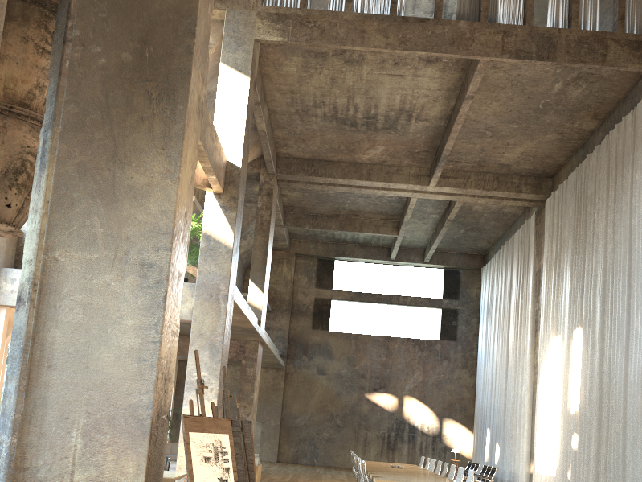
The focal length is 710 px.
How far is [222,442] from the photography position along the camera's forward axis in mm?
6022

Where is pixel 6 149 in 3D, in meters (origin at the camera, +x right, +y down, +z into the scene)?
(-3.73, -1.07, 8.64)

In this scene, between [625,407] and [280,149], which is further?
[280,149]

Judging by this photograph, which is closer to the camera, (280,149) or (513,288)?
(280,149)

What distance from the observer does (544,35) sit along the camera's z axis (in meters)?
14.2

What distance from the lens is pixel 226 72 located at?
14046 mm

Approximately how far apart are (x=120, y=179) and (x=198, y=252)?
8.31m

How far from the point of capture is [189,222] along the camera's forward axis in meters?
6.66

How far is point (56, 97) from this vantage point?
7.63 m

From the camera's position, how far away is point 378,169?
21272 mm

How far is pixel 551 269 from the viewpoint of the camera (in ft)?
64.3

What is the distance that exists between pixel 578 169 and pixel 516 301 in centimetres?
609

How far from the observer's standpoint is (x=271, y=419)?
2826cm

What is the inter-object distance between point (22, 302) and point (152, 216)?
2.06 m

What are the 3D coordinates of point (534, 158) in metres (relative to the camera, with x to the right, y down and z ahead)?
(5.88, -2.24, 19.86)

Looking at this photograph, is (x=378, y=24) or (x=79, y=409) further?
(x=378, y=24)

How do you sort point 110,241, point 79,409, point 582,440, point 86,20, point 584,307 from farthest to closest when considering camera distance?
1. point 584,307
2. point 582,440
3. point 86,20
4. point 110,241
5. point 79,409

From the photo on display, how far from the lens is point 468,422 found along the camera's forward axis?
2845 centimetres

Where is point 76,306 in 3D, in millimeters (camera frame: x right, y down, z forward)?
(-2052, 555, 5932)

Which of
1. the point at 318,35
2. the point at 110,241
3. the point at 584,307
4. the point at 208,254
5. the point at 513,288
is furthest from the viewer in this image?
the point at 513,288

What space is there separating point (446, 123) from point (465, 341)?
13446 millimetres

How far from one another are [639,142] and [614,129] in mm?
1536

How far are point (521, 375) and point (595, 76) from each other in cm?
948
